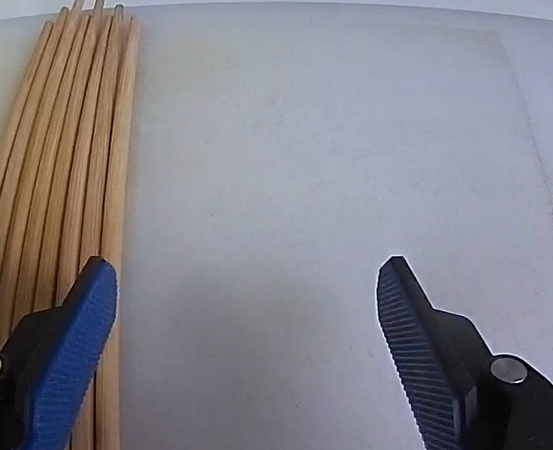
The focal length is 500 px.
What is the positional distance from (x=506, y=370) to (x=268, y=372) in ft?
0.239

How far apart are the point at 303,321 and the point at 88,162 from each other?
3.67 inches

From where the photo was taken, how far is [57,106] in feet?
0.600

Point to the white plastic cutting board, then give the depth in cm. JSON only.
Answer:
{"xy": [325, 167], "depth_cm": 16.9}

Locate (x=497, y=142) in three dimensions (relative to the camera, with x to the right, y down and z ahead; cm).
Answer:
(8.2, -2.8, 17.2)

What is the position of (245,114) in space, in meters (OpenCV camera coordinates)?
(-0.011, -0.041, 0.182)

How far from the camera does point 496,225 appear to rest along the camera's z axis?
155 mm

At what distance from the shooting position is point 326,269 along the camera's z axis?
0.151 metres

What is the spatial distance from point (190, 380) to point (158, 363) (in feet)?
0.035

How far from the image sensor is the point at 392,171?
16.7 cm

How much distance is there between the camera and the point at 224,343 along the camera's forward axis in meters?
0.141

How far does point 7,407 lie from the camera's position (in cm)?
7.1

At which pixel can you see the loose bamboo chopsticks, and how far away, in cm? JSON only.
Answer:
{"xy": [73, 184], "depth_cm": 16.2}

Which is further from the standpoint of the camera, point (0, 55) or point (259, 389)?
point (0, 55)

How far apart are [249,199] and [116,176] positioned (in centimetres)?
4.6

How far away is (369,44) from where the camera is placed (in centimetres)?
19.9

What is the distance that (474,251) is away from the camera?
0.151 meters

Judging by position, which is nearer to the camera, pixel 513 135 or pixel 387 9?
pixel 513 135

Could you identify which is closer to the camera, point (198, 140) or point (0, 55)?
point (198, 140)
